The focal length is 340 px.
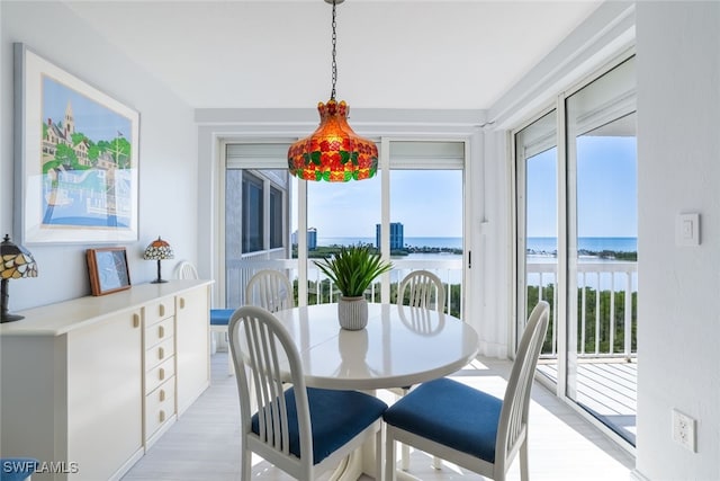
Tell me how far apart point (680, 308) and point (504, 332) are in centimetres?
214

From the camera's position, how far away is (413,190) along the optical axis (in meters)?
3.79

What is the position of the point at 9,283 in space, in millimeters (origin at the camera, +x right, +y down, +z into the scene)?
(-1664, 203, 1606)

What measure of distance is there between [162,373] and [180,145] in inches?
82.8

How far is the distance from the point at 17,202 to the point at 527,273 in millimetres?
3605

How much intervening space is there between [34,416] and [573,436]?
9.26ft

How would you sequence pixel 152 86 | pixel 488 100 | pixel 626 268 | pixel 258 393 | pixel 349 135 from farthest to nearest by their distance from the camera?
pixel 488 100
pixel 152 86
pixel 626 268
pixel 349 135
pixel 258 393

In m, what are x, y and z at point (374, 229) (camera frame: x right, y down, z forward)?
(0.16, -0.13, 3.81)

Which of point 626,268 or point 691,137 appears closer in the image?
point 691,137

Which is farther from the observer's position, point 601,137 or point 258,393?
point 601,137

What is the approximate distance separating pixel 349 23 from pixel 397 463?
2559 mm

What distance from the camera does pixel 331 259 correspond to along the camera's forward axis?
67.8 inches

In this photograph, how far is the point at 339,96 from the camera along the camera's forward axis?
3.17 m

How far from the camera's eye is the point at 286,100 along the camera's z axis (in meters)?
3.28

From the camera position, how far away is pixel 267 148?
379 centimetres

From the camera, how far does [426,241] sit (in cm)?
386

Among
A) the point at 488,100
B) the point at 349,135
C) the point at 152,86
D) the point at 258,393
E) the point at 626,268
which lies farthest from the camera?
the point at 488,100

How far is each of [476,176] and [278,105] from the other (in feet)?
7.17

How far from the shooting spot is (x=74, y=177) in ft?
6.40

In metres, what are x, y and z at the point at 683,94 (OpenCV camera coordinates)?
(1.32, -0.60, 1.38)

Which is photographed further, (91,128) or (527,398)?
(91,128)

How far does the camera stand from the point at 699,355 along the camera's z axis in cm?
132

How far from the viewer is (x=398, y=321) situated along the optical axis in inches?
75.6
